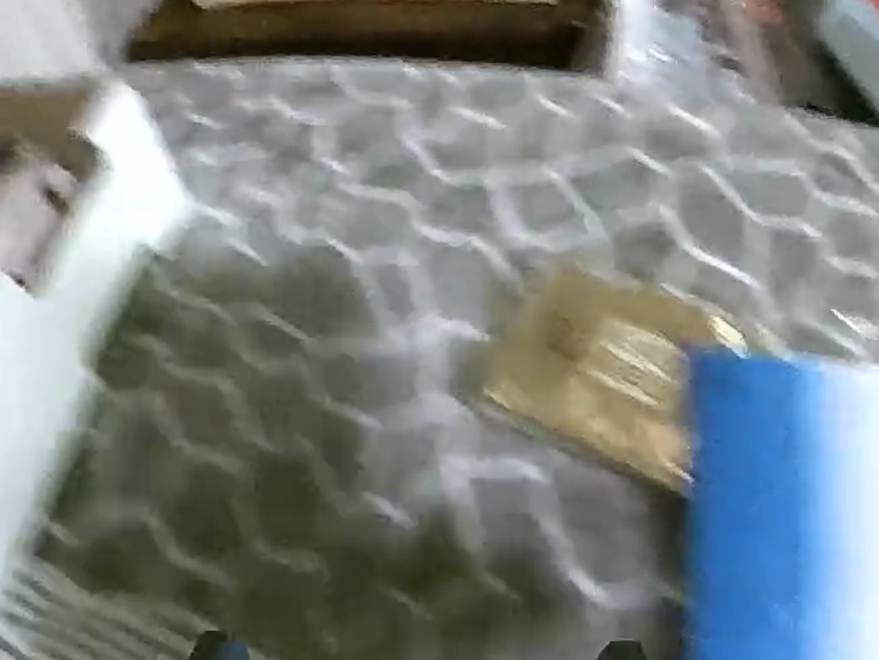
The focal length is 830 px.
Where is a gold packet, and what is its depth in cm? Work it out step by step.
Location: (596, 367)
Opposite edges: (508, 319), (686, 397)
Size in the image = sqrt((686 - 508)^2 + (397 - 319)^2) = 194 px
Real size: about 5.5 cm
Depth = focal length * real size / size in the image = 830 * 5.5 / 194 = 23.5 cm
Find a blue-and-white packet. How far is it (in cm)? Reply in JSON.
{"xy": [830, 568], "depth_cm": 18.8}
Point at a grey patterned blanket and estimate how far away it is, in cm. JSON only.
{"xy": [442, 380], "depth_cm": 25.3}
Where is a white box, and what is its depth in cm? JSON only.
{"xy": [14, 354], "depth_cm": 22.0}
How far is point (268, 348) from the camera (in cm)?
26.7
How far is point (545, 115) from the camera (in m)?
0.30
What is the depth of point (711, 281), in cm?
25.8
